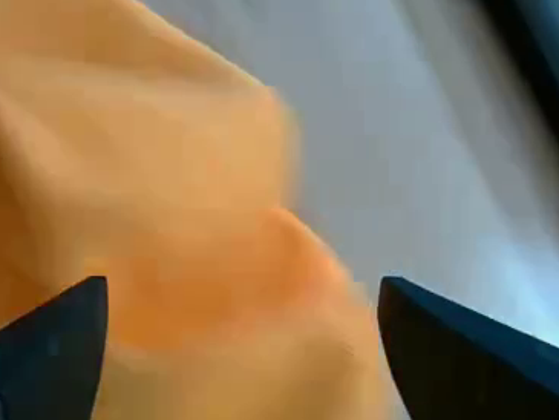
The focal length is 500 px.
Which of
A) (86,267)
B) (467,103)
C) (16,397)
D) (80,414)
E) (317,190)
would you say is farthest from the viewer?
(467,103)

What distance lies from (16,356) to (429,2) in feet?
0.856

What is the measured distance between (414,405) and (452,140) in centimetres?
16.9

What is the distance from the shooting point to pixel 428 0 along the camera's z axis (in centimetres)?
26.4

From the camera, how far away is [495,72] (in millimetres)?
267

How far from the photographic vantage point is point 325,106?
0.712 feet

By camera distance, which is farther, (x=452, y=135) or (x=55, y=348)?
(x=452, y=135)

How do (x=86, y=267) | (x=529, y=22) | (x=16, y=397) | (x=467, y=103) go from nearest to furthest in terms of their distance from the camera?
(x=16, y=397) < (x=86, y=267) < (x=467, y=103) < (x=529, y=22)

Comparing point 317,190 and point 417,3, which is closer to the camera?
point 317,190

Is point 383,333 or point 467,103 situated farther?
point 467,103

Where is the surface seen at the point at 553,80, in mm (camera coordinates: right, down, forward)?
(142, -68, 284)

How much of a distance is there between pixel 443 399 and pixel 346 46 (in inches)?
7.10

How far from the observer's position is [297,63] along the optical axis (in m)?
0.218

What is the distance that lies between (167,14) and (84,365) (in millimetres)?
157

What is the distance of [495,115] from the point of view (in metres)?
0.257

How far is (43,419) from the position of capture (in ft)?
0.227

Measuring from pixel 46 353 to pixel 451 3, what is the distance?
0.879 ft

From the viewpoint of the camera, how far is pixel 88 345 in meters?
0.087

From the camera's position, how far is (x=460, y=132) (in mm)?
244

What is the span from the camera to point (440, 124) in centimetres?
24.0

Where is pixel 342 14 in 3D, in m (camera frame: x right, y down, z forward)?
(0.028, -0.091, 0.238)

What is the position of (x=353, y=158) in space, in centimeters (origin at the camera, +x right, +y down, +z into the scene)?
(3.0, -2.1, 21.4)

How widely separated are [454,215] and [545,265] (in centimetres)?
5.0
